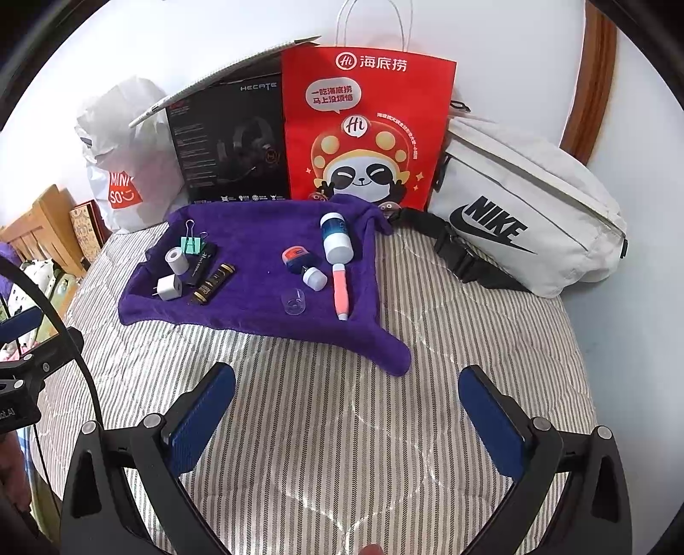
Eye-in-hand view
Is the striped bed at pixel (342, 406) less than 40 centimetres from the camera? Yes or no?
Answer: Yes.
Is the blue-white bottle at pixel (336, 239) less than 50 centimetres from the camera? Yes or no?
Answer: Yes.
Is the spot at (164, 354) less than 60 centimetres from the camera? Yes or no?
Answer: Yes.
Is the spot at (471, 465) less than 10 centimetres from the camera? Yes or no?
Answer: No.
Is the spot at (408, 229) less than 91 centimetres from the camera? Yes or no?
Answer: Yes.
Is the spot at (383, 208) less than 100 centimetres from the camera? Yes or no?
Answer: Yes.
